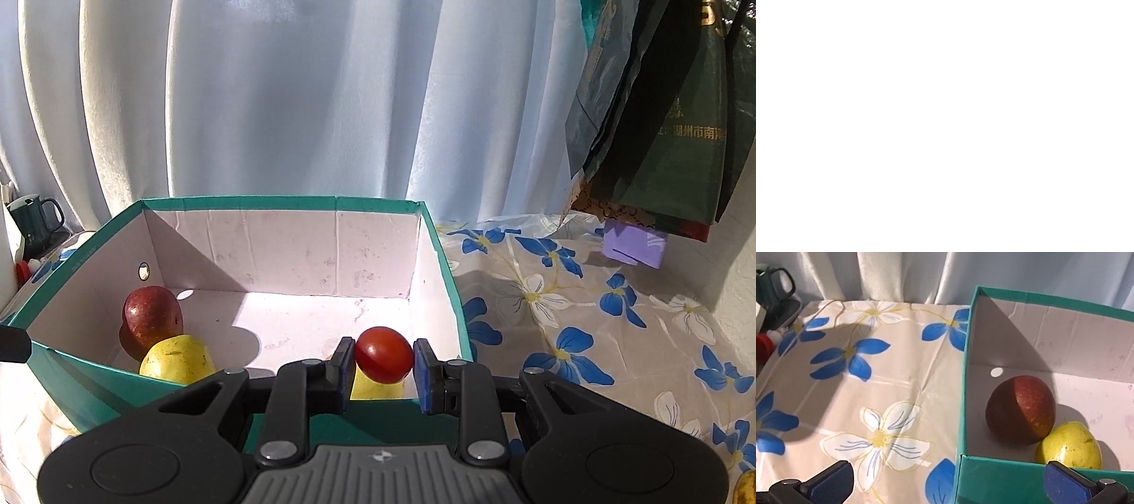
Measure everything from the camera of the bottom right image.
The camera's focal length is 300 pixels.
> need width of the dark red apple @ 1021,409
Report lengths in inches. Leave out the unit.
2.5
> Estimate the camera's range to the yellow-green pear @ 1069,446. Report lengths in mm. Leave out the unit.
231
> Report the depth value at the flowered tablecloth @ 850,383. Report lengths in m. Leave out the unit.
0.347
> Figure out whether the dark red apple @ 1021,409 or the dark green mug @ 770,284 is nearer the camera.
dark red apple
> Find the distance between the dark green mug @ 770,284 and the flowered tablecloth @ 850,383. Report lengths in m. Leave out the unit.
0.250
